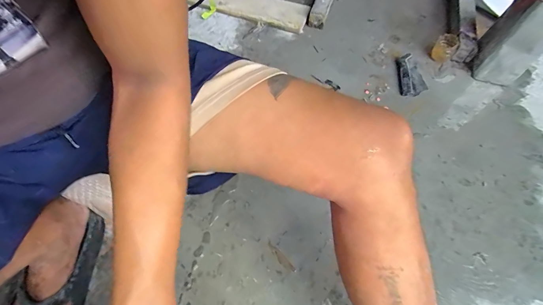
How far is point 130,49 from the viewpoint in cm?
21.4

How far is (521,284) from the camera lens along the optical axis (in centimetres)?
53.4

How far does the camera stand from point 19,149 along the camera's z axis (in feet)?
1.00

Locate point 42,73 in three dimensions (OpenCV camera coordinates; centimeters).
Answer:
(-20.3, -7.1, 24.8)

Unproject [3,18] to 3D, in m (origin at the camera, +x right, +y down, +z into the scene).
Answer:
(-0.181, -0.091, 0.188)

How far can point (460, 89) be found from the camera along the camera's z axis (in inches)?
31.23

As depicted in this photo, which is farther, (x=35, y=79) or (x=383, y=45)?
(x=383, y=45)

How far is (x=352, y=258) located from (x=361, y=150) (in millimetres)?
136

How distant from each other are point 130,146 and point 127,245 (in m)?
0.09

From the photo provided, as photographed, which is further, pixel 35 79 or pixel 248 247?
pixel 248 247

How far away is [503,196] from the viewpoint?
2.058 ft

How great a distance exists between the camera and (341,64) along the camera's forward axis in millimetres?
821

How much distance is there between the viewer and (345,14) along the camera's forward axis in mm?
948

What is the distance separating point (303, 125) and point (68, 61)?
0.794 ft

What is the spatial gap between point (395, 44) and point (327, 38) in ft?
0.69

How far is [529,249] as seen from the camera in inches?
22.31

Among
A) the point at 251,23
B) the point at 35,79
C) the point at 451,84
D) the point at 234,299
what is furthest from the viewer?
the point at 251,23

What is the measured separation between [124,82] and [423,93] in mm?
766

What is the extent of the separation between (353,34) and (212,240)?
2.475 ft

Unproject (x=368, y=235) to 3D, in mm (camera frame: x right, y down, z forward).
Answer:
(110, 95, 317)

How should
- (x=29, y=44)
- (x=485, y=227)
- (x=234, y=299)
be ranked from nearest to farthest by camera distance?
(x=29, y=44)
(x=234, y=299)
(x=485, y=227)

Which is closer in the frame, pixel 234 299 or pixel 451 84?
pixel 234 299

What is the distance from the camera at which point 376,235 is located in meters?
0.32
